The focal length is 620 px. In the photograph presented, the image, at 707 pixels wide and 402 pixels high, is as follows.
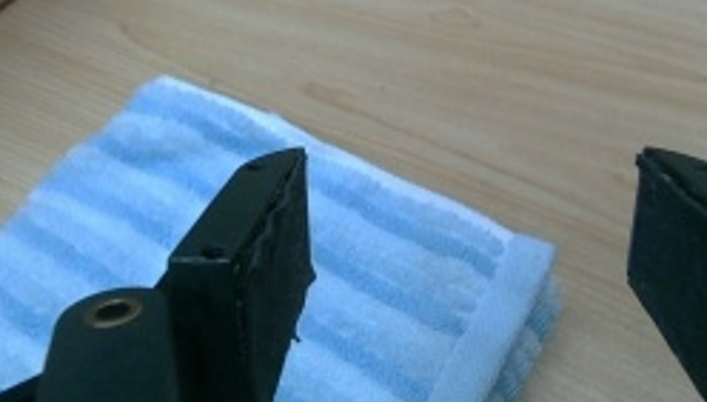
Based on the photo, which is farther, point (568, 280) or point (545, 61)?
point (545, 61)

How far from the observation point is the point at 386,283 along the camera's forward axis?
169 mm

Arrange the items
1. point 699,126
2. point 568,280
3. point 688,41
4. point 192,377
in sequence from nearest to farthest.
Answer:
point 192,377
point 568,280
point 699,126
point 688,41

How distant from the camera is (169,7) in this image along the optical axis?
0.884ft

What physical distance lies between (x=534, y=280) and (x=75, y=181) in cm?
14.0

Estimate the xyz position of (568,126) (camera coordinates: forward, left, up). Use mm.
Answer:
(209, -76, 26)

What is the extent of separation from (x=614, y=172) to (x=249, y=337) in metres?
0.159

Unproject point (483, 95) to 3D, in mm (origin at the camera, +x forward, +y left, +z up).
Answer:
(222, -48, 39)

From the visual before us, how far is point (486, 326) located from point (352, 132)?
9.3 cm

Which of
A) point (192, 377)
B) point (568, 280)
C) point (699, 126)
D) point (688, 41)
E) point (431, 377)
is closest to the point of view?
point (192, 377)

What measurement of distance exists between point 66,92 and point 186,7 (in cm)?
6.0

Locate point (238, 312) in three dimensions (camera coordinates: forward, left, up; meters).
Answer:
(0.073, 0.013, -0.012)

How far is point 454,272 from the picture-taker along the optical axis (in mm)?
162

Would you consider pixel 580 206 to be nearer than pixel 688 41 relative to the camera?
Yes

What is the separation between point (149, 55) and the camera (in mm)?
254

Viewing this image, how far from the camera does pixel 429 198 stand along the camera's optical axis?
0.177m

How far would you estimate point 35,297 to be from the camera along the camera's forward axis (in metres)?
0.177

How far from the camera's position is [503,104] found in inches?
8.60

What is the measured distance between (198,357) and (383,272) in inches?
3.93

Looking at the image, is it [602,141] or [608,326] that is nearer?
[608,326]

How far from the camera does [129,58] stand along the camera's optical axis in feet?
0.832

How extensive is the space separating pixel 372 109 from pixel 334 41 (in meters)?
0.041

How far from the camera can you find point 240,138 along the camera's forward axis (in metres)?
0.197
